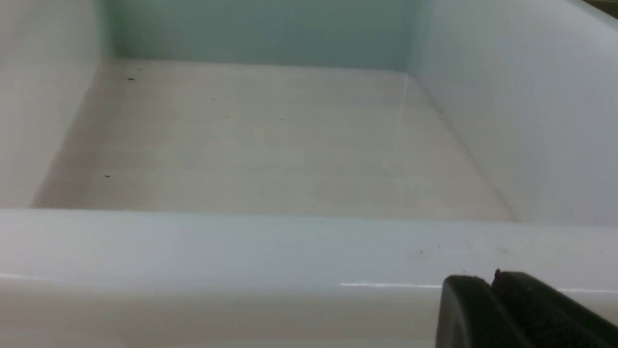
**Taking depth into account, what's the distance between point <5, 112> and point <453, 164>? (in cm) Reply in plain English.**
Straight-line distance, point <5, 112> to point <453, 164>: 33 centimetres.

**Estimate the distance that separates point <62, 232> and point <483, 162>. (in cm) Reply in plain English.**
The estimated distance from point <483, 162> to point <62, 232> is 37 centimetres.

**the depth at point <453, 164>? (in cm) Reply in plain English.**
Measured from the camera, point <453, 164> is 46 centimetres away.

